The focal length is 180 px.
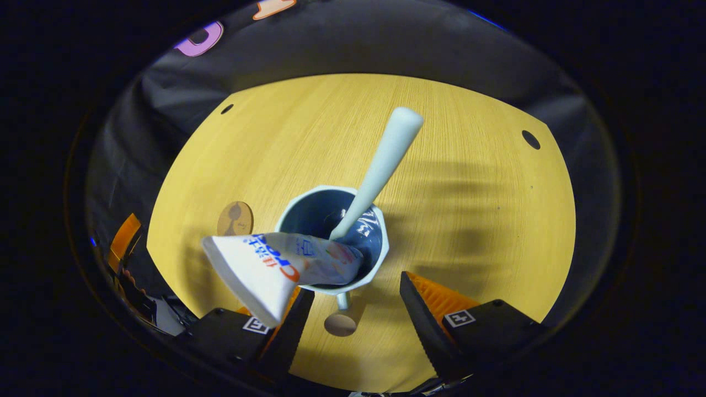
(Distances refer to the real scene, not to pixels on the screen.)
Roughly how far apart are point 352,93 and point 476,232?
359 mm

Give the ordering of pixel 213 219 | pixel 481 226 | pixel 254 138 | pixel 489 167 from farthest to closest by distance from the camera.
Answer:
pixel 254 138 > pixel 213 219 > pixel 489 167 > pixel 481 226

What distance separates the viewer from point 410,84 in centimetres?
29.0

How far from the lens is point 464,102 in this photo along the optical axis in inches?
9.94

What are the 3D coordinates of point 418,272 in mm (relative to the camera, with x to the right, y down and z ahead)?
(74, 89, 178)

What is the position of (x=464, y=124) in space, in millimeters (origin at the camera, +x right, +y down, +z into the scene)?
(193, -154, 232)

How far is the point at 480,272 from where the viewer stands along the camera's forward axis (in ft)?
0.524

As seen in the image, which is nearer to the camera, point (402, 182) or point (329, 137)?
point (402, 182)

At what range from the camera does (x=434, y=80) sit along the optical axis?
29.4cm

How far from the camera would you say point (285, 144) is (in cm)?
27.4

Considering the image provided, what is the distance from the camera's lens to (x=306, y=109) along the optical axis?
30.2cm

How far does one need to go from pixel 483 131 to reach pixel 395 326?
0.362 meters

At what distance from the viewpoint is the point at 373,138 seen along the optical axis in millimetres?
249

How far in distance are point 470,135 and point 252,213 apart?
375 millimetres

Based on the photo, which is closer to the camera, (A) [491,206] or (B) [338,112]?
(A) [491,206]

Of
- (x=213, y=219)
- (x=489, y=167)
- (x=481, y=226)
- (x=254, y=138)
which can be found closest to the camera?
(x=481, y=226)

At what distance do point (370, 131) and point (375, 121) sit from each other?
29mm

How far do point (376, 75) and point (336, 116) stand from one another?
20.1 cm

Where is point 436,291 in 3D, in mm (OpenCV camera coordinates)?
(59, 72, 102)

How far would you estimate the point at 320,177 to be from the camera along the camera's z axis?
0.792 ft

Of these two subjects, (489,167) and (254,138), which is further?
(254,138)

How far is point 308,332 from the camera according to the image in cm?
16.7

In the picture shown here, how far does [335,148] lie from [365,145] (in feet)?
0.151
